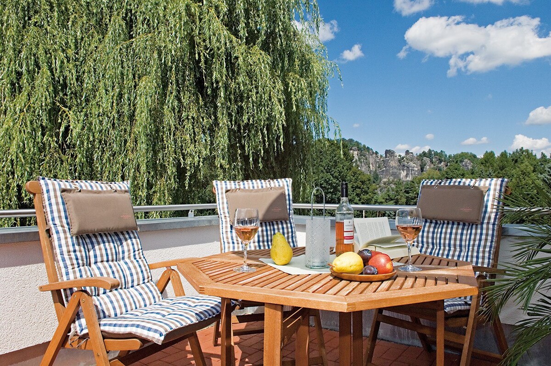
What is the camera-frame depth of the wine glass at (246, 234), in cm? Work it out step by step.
Opposite edges: (246, 208), (246, 272)
Actual size parallel to the image plane ≈ 23.9 cm
Apparent size = 272 − 208 = 64 px
Focal length ≈ 430 px
Distance from the camera = focal length × actual size ÷ apparent size = 430 × 23.9 ÷ 64 = 160.6 cm
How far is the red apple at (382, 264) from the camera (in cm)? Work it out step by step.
Opposite edges: (368, 263), (392, 263)
Actual size parallel to the image plane ≈ 8.1 cm
Apparent size = 392 − 368 = 24 px
Distance from the camera = focal length × actual size ÷ apparent size = 430 × 8.1 ÷ 24 = 145.1 cm
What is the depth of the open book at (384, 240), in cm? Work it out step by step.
Opposite edges: (354, 244), (406, 244)
Actual size parallel to the image plane ≈ 22.0 cm
Apparent size = 406 − 354 = 52 px
Distance from the camera = focal length × actual size ÷ apparent size = 430 × 22.0 ÷ 52 = 181.9 cm
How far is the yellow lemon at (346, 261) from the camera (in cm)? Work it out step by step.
Opposite edges: (330, 263), (363, 263)
Actual size parallel to the image plane ≈ 10.6 cm
Apparent size = 363 − 330 = 33 px
Distance from the camera = focal length × actual size ÷ apparent size = 430 × 10.6 ÷ 33 = 138.1 cm
